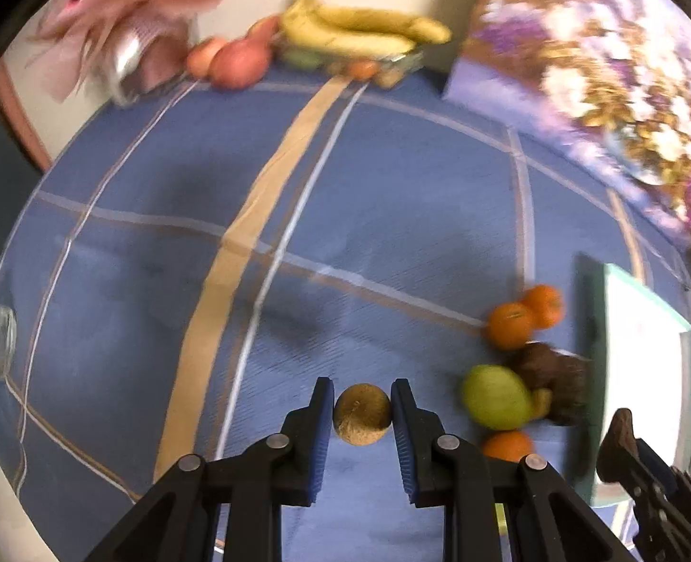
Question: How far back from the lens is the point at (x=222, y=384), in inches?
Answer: 6.5 in.

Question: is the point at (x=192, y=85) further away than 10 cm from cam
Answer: Yes.

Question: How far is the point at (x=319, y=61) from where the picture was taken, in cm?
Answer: 29.6 cm.

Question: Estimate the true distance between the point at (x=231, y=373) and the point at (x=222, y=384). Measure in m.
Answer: 0.010 m.

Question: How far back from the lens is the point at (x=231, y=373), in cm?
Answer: 16.9 cm.

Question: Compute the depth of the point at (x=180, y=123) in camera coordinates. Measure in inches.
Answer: 10.4 in.

